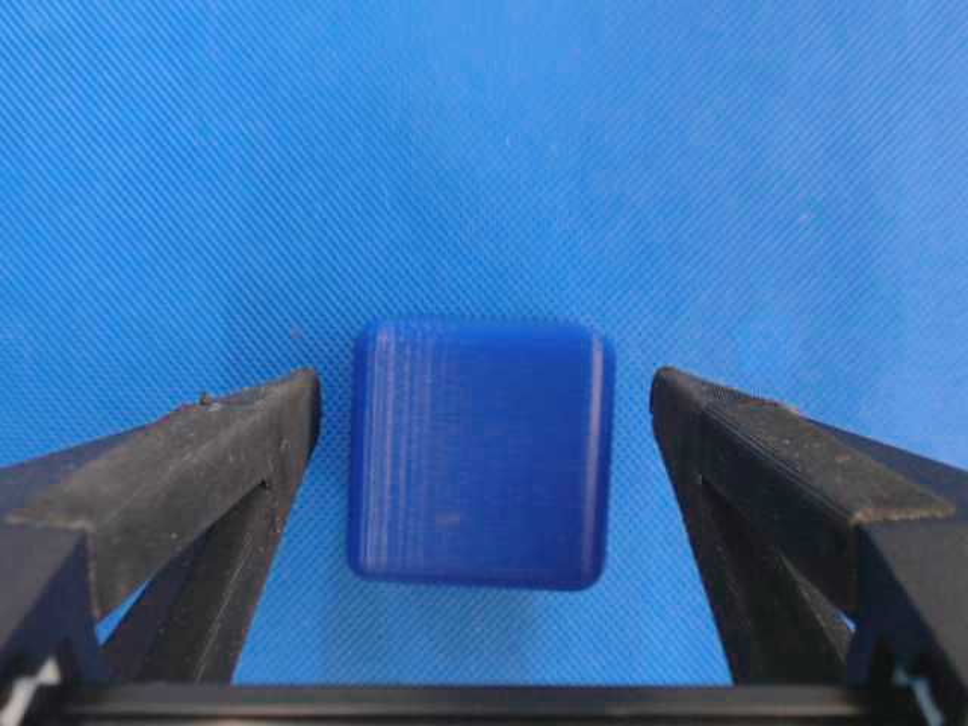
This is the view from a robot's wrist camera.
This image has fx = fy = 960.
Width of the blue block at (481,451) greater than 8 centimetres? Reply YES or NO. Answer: NO.
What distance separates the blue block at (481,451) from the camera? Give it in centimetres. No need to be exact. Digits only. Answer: 15
